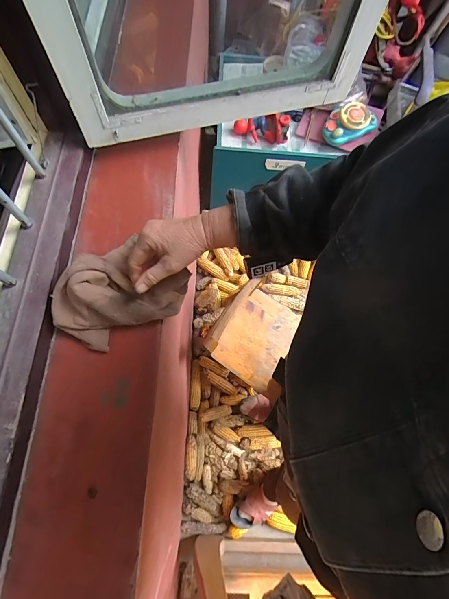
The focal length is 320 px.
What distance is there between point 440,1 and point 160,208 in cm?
179.0

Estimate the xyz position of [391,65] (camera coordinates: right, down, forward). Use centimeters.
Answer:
(85.0, -118.8, 160.0)

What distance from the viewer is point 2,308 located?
1.519ft

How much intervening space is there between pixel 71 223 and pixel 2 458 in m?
0.37

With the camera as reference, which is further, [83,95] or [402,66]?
[402,66]

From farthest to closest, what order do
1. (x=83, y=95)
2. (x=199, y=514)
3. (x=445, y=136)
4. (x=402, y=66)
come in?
1. (x=402, y=66)
2. (x=199, y=514)
3. (x=83, y=95)
4. (x=445, y=136)

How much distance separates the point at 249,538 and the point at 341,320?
1.28 metres

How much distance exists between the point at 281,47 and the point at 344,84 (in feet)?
5.41

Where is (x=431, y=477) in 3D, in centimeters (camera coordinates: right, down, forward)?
(10.1, 8.6, 15.3)

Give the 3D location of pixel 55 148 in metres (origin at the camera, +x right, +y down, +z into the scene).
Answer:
(-0.314, -0.280, 0.587)

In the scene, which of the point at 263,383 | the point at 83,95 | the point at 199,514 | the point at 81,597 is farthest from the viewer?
the point at 199,514

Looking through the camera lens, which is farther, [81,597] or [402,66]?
[402,66]

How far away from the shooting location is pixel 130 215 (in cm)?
59.1

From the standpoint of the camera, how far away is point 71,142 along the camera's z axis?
0.60m

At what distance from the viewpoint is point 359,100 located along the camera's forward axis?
126.9 centimetres

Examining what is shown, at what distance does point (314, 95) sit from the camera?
0.62m

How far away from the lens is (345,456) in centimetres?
20.1

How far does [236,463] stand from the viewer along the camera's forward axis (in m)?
1.26

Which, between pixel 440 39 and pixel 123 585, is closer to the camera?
pixel 123 585

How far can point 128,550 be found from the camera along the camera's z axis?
0.41 meters

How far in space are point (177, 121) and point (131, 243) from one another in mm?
251

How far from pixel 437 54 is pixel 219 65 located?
96.4 cm

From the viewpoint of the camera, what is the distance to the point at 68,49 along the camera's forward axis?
43.6cm
